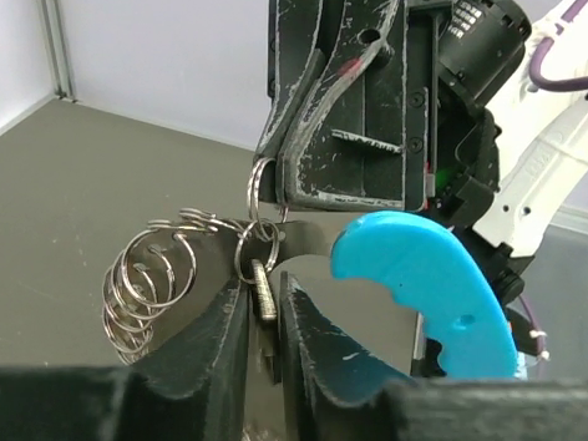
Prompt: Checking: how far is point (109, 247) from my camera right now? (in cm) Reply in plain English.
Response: Its depth is about 62.9 centimetres.

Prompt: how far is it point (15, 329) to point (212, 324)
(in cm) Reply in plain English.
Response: Roughly 52.1 centimetres in a straight line.

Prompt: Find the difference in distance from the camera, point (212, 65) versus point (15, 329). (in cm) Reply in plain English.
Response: About 30.5 centimetres.

